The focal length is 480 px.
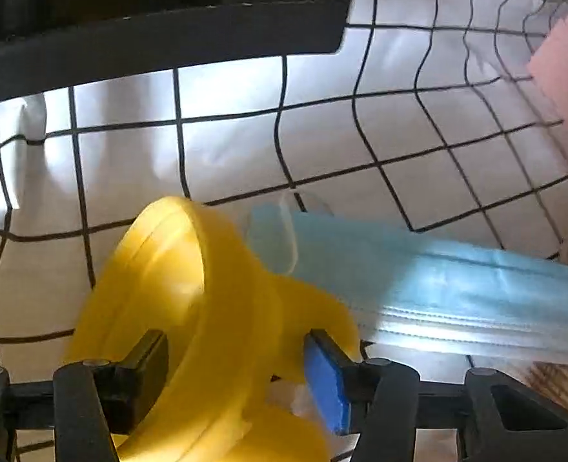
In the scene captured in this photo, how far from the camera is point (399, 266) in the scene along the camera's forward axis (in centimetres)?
20.3

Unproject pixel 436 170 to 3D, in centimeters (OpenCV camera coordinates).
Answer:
(7.9, -3.0, 23.7)

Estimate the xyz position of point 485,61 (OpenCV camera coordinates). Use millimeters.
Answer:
(131, -106, 275)

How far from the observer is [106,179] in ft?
0.597

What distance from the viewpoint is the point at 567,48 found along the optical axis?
26.6 cm

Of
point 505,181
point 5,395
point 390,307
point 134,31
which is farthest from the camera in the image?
point 505,181

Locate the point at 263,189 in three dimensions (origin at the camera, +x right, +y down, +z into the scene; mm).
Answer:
(-9, -18, 206)

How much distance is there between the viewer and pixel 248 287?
12.7 centimetres

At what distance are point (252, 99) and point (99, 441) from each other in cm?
16.3

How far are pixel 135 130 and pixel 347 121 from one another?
0.325ft

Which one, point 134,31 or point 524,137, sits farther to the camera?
point 524,137

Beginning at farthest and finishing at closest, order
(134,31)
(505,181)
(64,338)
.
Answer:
(505,181) > (64,338) > (134,31)

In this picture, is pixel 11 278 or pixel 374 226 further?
pixel 374 226

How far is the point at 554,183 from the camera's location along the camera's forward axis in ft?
0.841

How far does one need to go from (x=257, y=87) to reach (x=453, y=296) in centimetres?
12.5

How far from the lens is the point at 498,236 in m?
0.230

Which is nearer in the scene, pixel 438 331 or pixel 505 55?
pixel 438 331

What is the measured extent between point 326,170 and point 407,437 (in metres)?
0.157

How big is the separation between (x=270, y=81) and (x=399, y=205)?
8.3 centimetres

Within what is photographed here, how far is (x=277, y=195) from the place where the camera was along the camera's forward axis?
0.208 metres

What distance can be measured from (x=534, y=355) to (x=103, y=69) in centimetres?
20.6

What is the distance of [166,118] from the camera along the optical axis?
189 millimetres

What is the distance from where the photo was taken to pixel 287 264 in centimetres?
19.2
